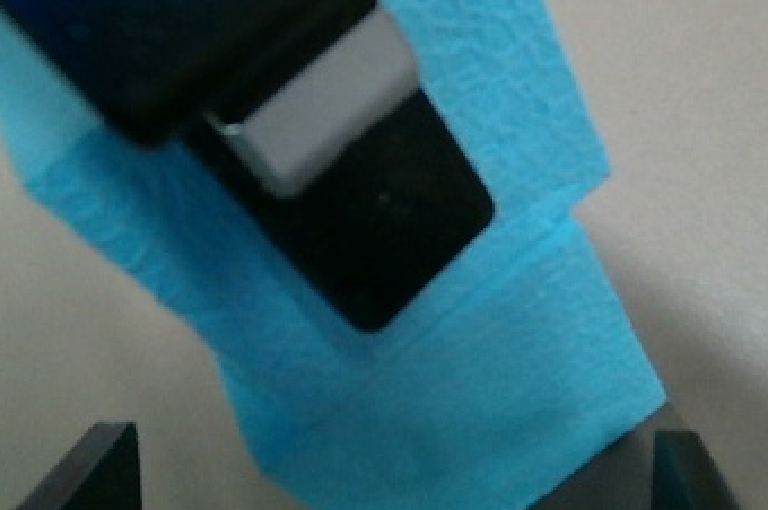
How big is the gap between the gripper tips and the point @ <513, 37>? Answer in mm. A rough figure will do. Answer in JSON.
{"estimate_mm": 89}
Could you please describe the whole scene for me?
A crinkled blue sheet, which looks like paper or thin fabric, lies on a pale beige surface. On top of it are a flat black piece with rounded corners, a grey block-like part and a larger dark object reaching in from the top left. Two dark gripper tips show at the bottom corners, and the picture is a little blurry.
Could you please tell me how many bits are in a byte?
Eight bits.
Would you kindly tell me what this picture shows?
It shows dark objects and a grey block-like part resting over a creased blue sheet on a pale surface, seen from a gripper's camera.
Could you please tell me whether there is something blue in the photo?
Yes, there is something blue in the photo.
